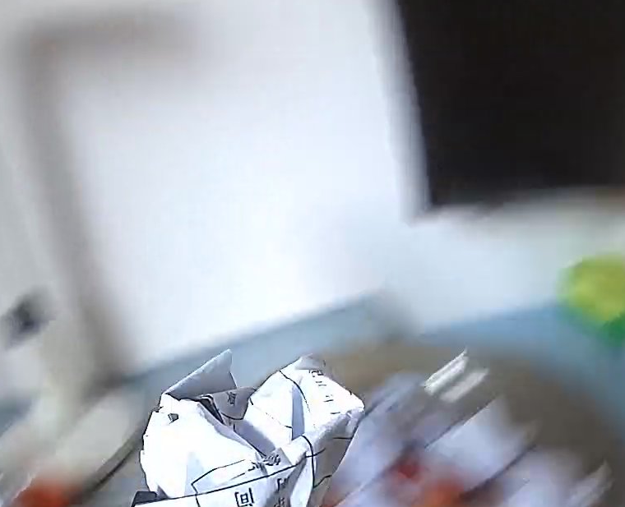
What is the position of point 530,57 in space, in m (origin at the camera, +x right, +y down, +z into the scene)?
(0.201, -0.187, 0.409)

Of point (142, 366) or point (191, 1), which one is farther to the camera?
point (142, 366)

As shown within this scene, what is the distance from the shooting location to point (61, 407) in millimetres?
429

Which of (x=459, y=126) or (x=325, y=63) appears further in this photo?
(x=325, y=63)

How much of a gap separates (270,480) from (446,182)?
381 millimetres

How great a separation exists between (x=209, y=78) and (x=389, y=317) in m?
0.308

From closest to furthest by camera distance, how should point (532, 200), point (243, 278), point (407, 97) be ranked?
point (407, 97)
point (532, 200)
point (243, 278)

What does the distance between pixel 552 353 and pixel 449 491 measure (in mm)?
291

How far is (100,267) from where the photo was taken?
0.481 metres

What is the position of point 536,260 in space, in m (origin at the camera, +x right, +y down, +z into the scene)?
(0.272, -0.005, 0.575)

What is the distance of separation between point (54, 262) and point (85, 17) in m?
0.253

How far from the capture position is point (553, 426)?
0.295 metres

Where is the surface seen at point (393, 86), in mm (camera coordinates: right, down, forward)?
(85, -170, 490)

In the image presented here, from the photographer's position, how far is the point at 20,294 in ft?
1.326

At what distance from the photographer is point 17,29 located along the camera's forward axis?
0.401m

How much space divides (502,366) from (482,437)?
70mm

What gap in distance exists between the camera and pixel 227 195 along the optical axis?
1.609ft

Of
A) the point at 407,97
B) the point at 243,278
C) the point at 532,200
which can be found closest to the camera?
the point at 407,97

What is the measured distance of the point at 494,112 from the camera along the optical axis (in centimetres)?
41.7

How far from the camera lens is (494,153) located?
16.82 inches

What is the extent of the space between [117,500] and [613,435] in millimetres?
425

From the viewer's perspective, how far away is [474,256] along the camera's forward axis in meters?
0.558
